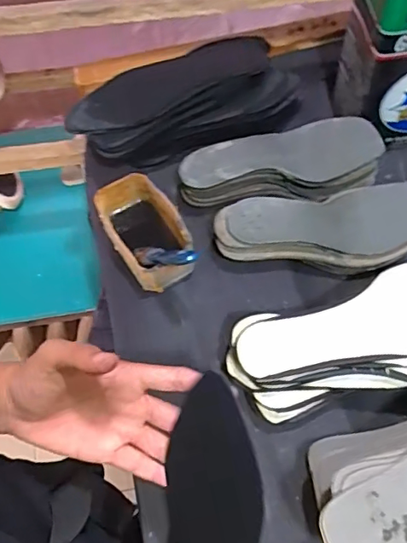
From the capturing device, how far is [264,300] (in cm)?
61.1

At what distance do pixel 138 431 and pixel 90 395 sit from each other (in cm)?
4.9

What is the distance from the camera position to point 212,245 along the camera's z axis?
633 millimetres

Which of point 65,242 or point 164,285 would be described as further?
point 65,242

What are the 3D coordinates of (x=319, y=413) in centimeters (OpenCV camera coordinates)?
(12.2, 14.9, 53.2)

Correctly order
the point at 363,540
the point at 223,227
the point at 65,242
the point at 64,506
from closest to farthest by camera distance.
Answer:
1. the point at 363,540
2. the point at 64,506
3. the point at 223,227
4. the point at 65,242

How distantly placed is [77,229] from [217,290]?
1.455 ft

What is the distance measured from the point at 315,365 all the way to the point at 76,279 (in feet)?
1.819

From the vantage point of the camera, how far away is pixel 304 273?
625 mm

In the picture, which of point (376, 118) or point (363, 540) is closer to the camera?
point (363, 540)

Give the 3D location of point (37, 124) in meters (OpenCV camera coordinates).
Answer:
(-0.386, -0.344, 1.210)

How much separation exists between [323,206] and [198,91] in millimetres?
205

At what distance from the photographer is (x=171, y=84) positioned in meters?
0.616

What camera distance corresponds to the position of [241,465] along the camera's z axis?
473 mm

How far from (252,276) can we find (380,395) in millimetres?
198

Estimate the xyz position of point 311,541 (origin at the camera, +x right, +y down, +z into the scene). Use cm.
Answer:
(10.3, 25.6, 48.5)

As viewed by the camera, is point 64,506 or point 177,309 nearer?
point 64,506

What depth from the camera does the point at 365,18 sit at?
1.977 feet

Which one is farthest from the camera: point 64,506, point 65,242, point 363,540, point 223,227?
point 65,242

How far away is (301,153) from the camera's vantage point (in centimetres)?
64.5

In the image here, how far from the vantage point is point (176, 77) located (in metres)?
0.623

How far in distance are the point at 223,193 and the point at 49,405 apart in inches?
13.86

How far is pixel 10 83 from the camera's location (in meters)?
0.845
